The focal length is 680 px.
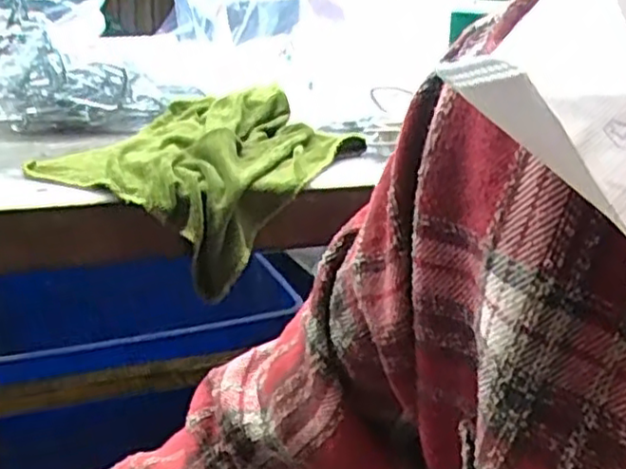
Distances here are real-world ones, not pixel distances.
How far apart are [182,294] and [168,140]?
2.176 ft

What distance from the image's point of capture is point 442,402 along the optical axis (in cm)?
29.6

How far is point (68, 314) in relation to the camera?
116.1 centimetres

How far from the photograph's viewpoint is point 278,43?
2.784 feet

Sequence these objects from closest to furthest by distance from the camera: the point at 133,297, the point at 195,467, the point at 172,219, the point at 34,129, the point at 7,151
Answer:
the point at 195,467, the point at 172,219, the point at 7,151, the point at 34,129, the point at 133,297

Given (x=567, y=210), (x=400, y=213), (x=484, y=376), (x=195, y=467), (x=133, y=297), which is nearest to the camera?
(x=567, y=210)

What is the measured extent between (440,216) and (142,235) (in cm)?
29.2

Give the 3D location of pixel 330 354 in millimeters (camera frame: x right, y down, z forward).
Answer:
(8, 56, 321)

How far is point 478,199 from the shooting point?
245 mm

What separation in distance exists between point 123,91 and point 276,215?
0.915 feet

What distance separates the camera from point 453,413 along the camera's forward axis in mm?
296

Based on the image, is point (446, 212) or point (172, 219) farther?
point (172, 219)

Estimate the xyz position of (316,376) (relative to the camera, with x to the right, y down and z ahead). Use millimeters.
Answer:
(2, 67, 323)

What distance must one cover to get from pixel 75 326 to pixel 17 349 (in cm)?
10.7

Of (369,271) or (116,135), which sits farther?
(116,135)

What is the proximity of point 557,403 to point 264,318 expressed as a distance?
3.761 feet

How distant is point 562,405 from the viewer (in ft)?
0.776

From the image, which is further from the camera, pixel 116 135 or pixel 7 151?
pixel 116 135

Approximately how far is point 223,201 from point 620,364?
32.8cm

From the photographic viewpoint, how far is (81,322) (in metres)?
1.184

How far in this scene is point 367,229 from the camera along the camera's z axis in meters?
0.305

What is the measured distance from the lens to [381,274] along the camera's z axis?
11.77 inches

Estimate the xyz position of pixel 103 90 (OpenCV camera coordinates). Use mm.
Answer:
(-217, -149, 708)
